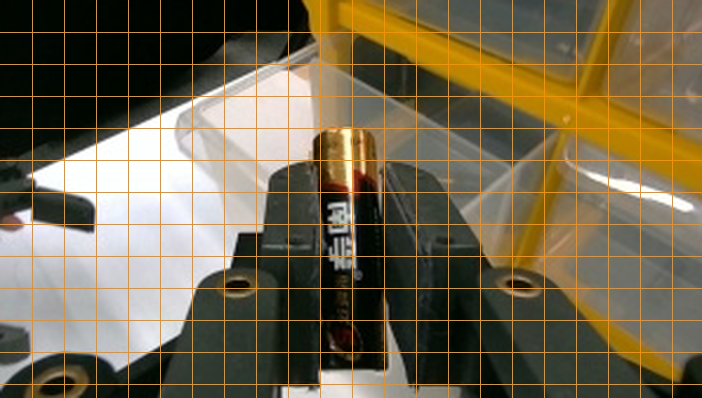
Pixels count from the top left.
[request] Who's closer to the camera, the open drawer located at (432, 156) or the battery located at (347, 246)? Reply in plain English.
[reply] For the open drawer located at (432, 156) versus the battery located at (347, 246), closer to the camera is the battery.
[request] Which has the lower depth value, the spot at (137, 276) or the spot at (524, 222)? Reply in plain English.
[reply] In the comparison between the spot at (137, 276) and the spot at (524, 222), the closer to the camera is the spot at (524, 222).
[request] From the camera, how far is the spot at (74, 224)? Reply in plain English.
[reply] The spot at (74, 224) is at a depth of 12.6 in.
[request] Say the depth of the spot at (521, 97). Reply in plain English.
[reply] The depth of the spot at (521, 97) is 7.8 in.
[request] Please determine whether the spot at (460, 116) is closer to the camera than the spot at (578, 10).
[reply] no
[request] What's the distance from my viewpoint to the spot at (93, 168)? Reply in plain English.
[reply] Along the camera's viewing axis, the spot at (93, 168) is 19.1 in out.
